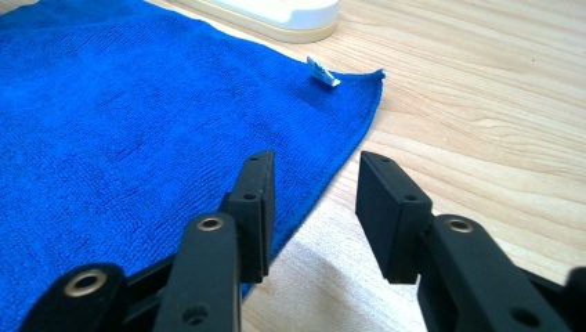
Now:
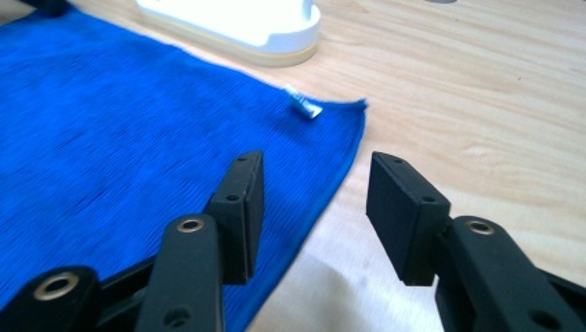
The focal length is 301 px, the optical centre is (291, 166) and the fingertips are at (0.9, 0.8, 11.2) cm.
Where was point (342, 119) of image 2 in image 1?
[360, 90]
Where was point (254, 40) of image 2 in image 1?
[278, 16]
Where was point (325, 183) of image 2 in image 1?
[343, 144]
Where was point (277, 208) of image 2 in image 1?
[298, 163]
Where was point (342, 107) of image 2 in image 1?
[360, 78]
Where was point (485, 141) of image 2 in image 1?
[496, 115]
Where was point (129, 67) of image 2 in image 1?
[160, 38]
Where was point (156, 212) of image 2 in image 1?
[190, 162]
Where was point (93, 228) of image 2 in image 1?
[134, 173]
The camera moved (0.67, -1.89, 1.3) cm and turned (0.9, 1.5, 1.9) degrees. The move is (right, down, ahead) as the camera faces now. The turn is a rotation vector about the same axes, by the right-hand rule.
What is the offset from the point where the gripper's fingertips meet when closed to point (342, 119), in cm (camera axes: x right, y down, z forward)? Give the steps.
Same point in image 1: (360, 90)
Lens distortion: small
Corrected for the turn = (360, 90) rotated by (-0.9, -1.5, -1.9) degrees = (349, 93)
Disparity in y = 93 - 119 = -26 px
Pixels from centre = 93 - 166 = -73 px
Depth = (focal length × move down - pixels from centre × move ahead) / disparity = (301 × (-1.89) - (-73) × 1.3) / (-26) = (-568.89 - (-94.9)) / (-26) = -473.99 / (-26) = 18.2 cm
Right of the camera = (x - centre x) × depth / focal length = (342 - 291) × 18.2 / 301 = 3.1 cm
Down from the camera = (y - centre y) × depth / focal length = (119 - 166) × 18.2 / 301 = -2.8 cm
Offset = (right, down, depth) - fingertips = (3.1, -2.8, 18.2) - (0.9, 0.8, 11.2) = (2.2, -3.6, 7.0) cm
Would closing now pinch that exact spot? no
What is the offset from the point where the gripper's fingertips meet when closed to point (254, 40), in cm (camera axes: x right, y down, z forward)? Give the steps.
Same point in image 1: (278, 16)
Lens distortion: small
Corrected for the turn = (278, 16) rotated by (-0.9, -1.5, -1.9) degrees = (265, 22)
Disparity in y = 22 - 40 = -18 px
Pixels from centre = 22 - 166 = -144 px
Depth = (focal length × move down - pixels from centre × move ahead) / disparity = (301 × (-1.89) - (-144) × 1.3) / (-18) = (-568.89 - (-187.2)) / (-18) = -381.69 / (-18) = 21.2 cm
Right of the camera = (x - centre x) × depth / focal length = (254 - 291) × 21.2 / 301 = -2.6 cm
Down from the camera = (y - centre y) × depth / focal length = (40 - 166) × 21.2 / 301 = -8.9 cm
Offset = (right, down, depth) - fingertips = (-2.6, -8.9, 21.2) - (0.9, 0.8, 11.2) = (-3.5, -9.7, 10.0) cm
Would closing now pinch that exact spot? no
